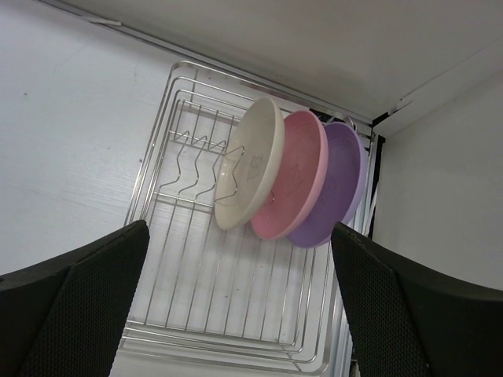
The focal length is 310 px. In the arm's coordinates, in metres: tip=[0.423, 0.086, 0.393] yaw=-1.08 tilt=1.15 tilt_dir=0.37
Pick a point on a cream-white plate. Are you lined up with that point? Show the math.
Cream-white plate: at (252, 159)
Going straight down, the gripper lands at: (187, 257)
Offset right in the picture ≈ 0.083 m
Offset up in the picture ≈ 0.146 m
Picture right, in the arm's axes = (cos(yaw), sin(yaw)) = (cos(-1.08), sin(-1.08)) = (0.471, -0.882)
Picture up, in the arm's axes = (-sin(yaw), cos(yaw)) = (0.882, 0.471)
Move = offset right × picture right + offset up × picture up = 0.083 × (0.471, -0.882) + 0.146 × (0.882, 0.471) = (0.168, -0.004) m
New position = tip + move = (0.423, 0.086) + (0.168, -0.004) = (0.591, 0.082) m
Length of the move = √(0.168² + (-0.004)²) = 0.168 m
Lined up (within 0.02 m)? 0.168 ≥ 0.02, so no
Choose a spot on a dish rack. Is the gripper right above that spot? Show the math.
Dish rack: at (233, 298)
Going straight down, the gripper lands at: (187, 257)
Offset right in the picture ≈ 0.079 m
Offset up in the picture ≈ -0.065 m
Picture right, in the arm's axes = (cos(yaw), sin(yaw)) = (cos(-1.08), sin(-1.08)) = (0.471, -0.882)
Picture up, in the arm's axes = (-sin(yaw), cos(yaw)) = (0.882, 0.471)
Move = offset right × picture right + offset up × picture up = 0.079 × (0.471, -0.882) + (-0.065) × (0.882, 0.471) = (-0.020, -0.100) m
New position = tip + move = (0.423, 0.086) + (-0.020, -0.100) = (0.403, -0.014) m
Length of the move = √((-0.020)² + (-0.100)²) = 0.102 m
Lined up (within 0.02 m)? 0.102 ≥ 0.02, so no
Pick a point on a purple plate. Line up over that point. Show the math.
Purple plate: at (335, 206)
Going straight down, the gripper lands at: (187, 257)
Offset right in the picture ≈ 0.183 m
Offset up in the picture ≈ 0.067 m
Picture right, in the arm's axes = (cos(yaw), sin(yaw)) = (cos(-1.08), sin(-1.08)) = (0.471, -0.882)
Picture up, in the arm's axes = (-sin(yaw), cos(yaw)) = (0.882, 0.471)
Move = offset right × picture right + offset up × picture up = 0.183 × (0.471, -0.882) + 0.067 × (0.882, 0.471) = (0.145, -0.130) m
New position = tip + move = (0.423, 0.086) + (0.145, -0.130) = (0.568, -0.044) m
Length of the move = √(0.145² + (-0.130)²) = 0.195 m
Lined up before moving (within 0.02 m)? 0.195 ≥ 0.02, so no
